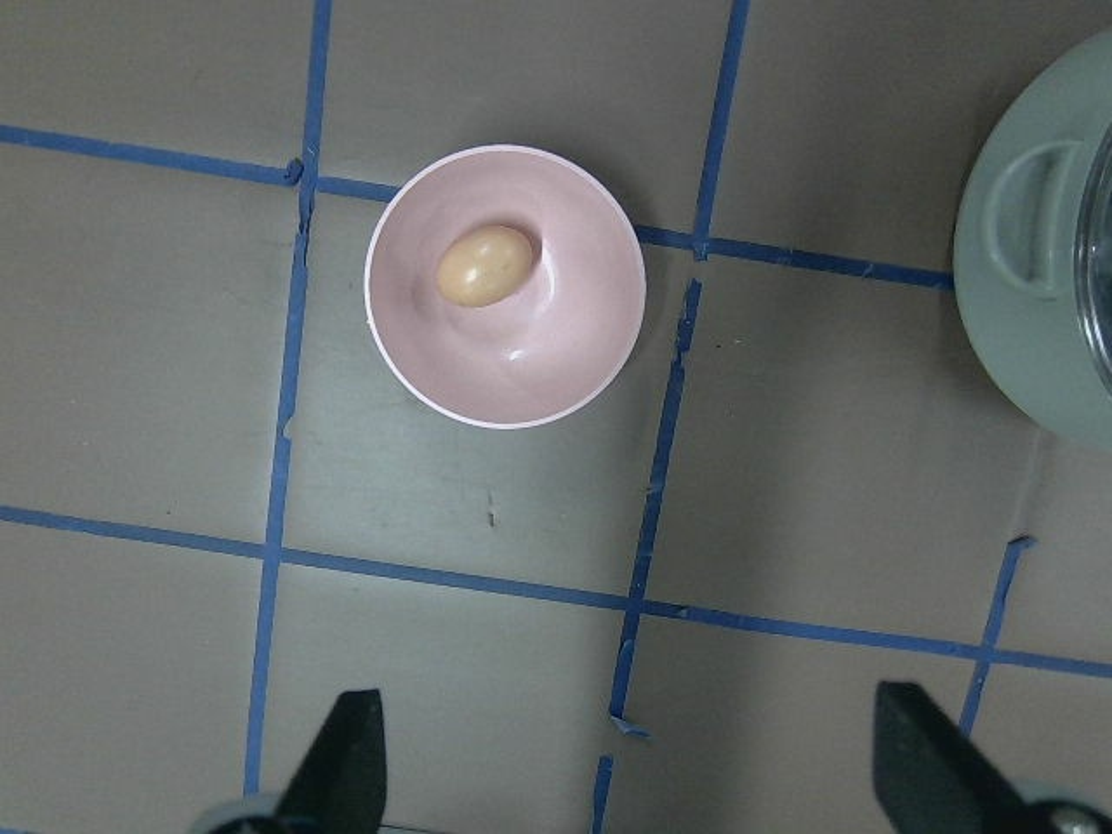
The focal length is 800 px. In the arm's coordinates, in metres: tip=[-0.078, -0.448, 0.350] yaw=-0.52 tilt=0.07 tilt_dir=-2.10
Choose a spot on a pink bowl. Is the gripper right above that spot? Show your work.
Pink bowl: pixel (515, 364)
Going straight down, the gripper lands at: (580, 410)
Gap right in the image ≈ -0.041 m
Gap up in the image ≈ 0.032 m
Image right, in the arm's axes = (cos(yaw), sin(yaw)) = (cos(-0.52), sin(-0.52)) = (0.868, -0.497)
Image up, in the arm's axes = (-sin(yaw), cos(yaw)) = (0.497, 0.868)
Move = gap right × image right + gap up × image up = -0.041 × (0.868, -0.497) + 0.032 × (0.497, 0.868) = (-0.020, 0.048) m
New position = tip + move = (-0.078, -0.448) + (-0.020, 0.048) = (-0.098, -0.400) m
Distance to move = √((-0.020)² + 0.048²) = 0.052 m
Lined up (within 0.02 m)? 0.052 ≥ 0.02, so no
